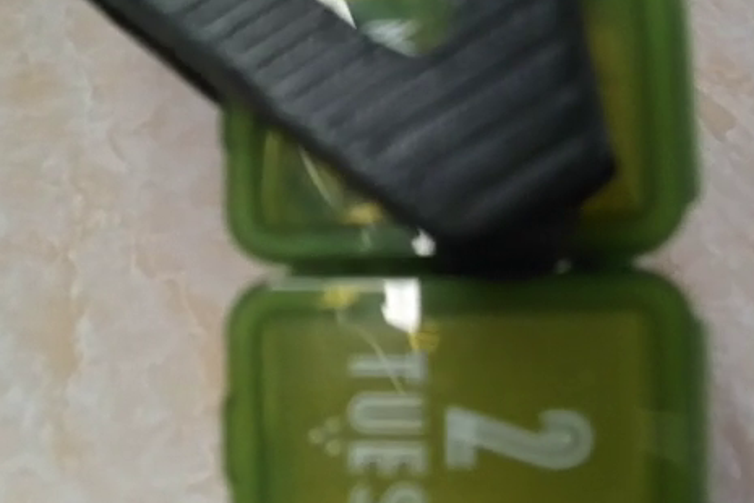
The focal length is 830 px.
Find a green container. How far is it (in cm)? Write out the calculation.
Pixel: (436, 434)
Edges: (226, 432), (704, 432)
Size in pixels = 704 - 226 = 478 px
Physical size: about 3.9 cm
Depth = focal length * physical size / size in pixels = 830 * 3.9 / 478 = 6.8 cm
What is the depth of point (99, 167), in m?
0.309
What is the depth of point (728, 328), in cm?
34.0
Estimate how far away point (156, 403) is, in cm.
25.5
